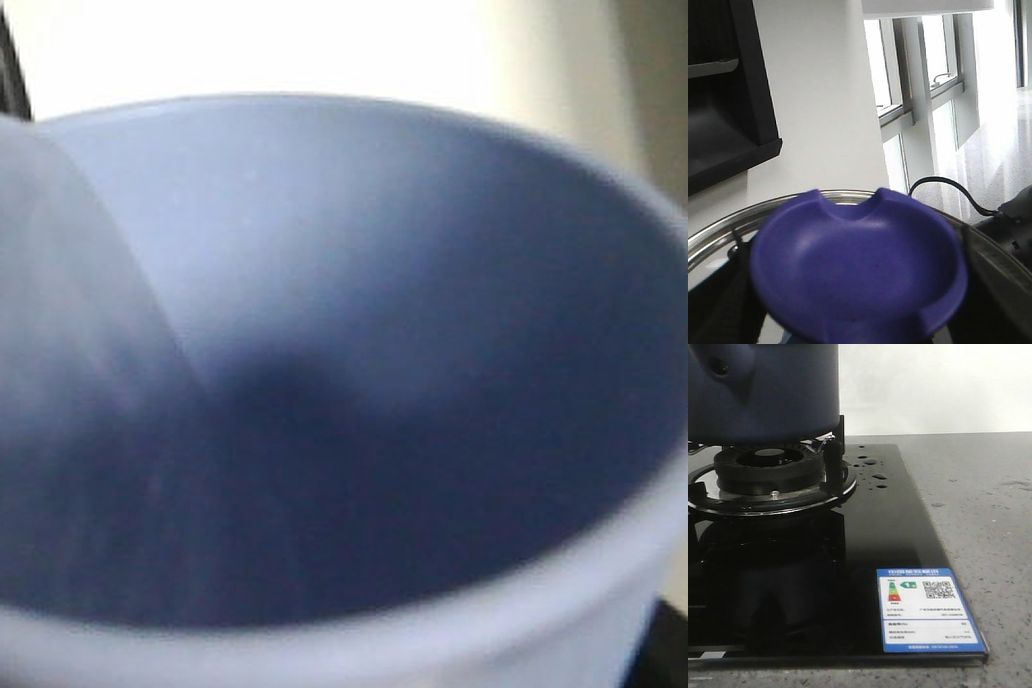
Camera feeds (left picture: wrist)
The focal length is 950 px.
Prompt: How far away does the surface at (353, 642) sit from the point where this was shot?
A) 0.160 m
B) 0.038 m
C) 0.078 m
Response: C

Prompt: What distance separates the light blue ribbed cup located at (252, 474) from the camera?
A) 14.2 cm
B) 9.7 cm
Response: A

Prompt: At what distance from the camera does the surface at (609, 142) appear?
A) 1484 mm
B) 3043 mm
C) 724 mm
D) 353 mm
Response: D

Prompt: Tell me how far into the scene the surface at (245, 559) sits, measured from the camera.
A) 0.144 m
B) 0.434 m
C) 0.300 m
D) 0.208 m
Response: A

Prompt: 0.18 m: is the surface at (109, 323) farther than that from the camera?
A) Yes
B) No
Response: B

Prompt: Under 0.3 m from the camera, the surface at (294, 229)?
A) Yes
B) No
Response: A

